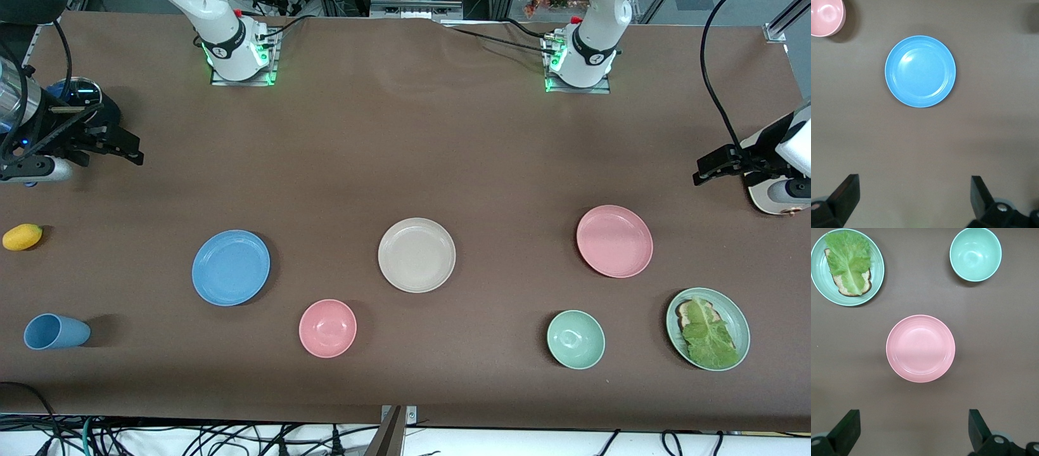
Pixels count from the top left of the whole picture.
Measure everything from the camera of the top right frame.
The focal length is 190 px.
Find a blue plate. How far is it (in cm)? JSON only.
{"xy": [921, 70], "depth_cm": 54.7}
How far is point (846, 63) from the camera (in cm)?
55.7
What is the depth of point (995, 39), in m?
0.527
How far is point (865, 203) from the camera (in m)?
0.645
